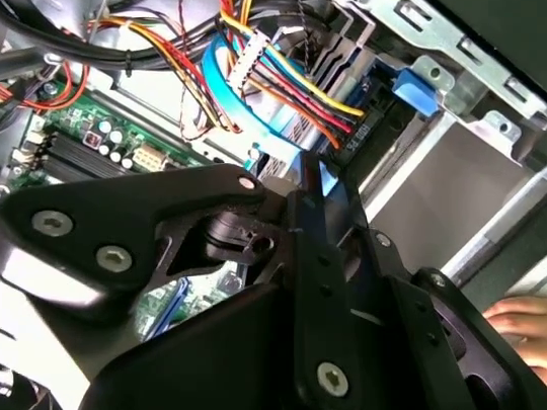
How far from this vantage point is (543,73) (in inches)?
4.97

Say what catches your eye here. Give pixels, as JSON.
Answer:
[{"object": "blue flat cable", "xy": [223, 80]}]

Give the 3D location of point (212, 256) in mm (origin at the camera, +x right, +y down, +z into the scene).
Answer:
(-17, 14, 111)

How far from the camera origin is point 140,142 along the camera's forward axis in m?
0.30

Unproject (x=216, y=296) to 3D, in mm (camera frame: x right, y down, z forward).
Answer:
(-52, 83, 367)

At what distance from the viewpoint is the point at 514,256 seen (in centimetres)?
15.7

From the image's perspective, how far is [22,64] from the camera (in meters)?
0.24

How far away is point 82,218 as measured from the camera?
74 mm

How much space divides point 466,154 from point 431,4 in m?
0.13

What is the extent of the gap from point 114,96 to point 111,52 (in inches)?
2.79

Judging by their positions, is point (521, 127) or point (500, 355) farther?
point (521, 127)

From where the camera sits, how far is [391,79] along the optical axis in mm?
152

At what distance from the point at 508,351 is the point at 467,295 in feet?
0.24

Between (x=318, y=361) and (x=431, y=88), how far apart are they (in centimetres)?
11.7

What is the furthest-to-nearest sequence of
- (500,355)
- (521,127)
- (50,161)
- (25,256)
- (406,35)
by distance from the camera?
(50,161) → (521,127) → (406,35) → (500,355) → (25,256)

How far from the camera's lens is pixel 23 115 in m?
0.29

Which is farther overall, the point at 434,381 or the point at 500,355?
the point at 500,355

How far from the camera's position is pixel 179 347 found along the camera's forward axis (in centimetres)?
6.7
